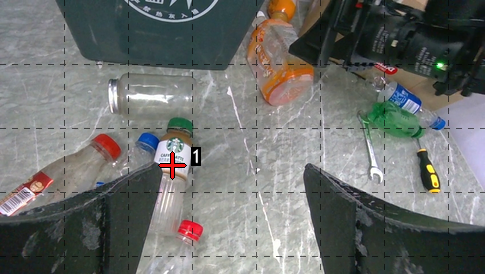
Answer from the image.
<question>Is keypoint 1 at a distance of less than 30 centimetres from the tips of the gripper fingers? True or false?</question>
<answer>true</answer>
